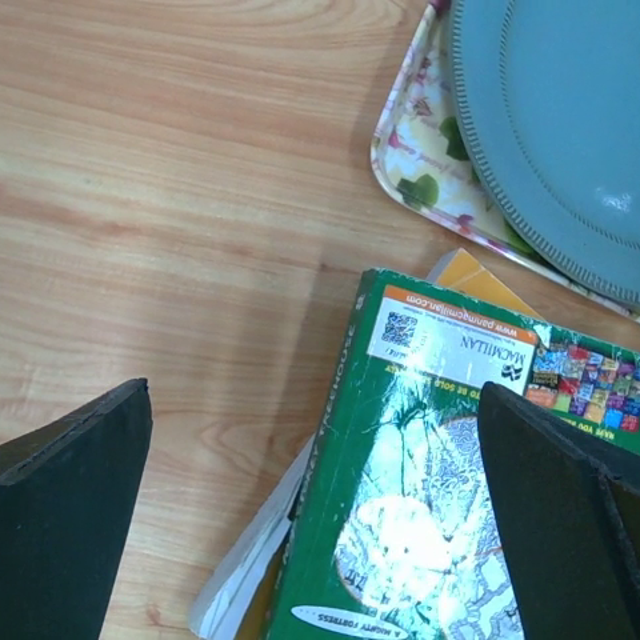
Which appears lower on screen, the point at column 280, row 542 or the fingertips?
The point at column 280, row 542.
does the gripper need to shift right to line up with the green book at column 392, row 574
Yes.
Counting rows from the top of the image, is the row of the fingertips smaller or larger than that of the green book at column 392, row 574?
Smaller.
